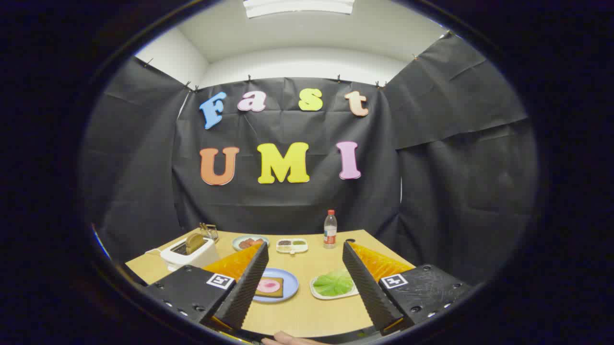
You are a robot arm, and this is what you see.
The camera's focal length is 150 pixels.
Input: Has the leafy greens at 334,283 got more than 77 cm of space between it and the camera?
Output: No.
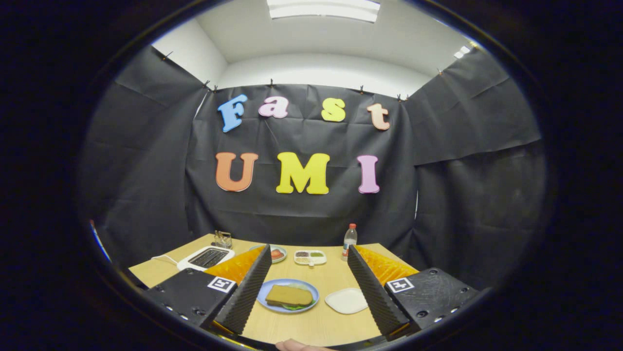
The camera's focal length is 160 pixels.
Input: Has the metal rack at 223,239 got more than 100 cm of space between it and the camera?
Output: No.
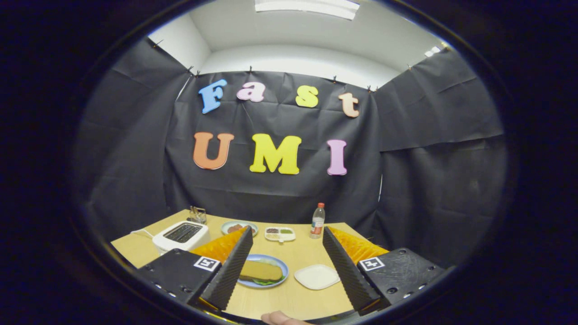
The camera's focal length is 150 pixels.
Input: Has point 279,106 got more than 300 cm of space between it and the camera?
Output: No.
